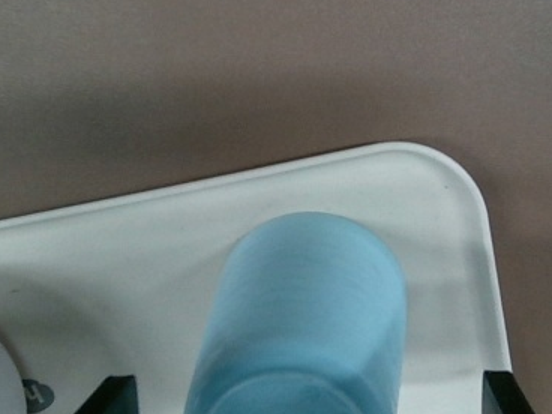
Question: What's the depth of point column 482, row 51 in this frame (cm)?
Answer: 20.0 cm.

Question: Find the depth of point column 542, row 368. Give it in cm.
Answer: The depth is 23.2 cm.

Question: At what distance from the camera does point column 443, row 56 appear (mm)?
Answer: 202 mm from the camera.

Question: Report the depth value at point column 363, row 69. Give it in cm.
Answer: Close to 20.8 cm.

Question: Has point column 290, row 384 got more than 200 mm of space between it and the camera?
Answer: No.

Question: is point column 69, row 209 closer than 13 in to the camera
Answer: Yes.

